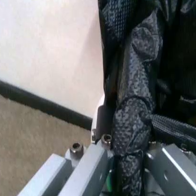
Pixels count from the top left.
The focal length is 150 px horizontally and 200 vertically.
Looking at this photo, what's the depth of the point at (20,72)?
45.2 cm
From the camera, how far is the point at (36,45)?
40.4 cm
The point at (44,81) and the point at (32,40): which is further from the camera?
the point at (44,81)
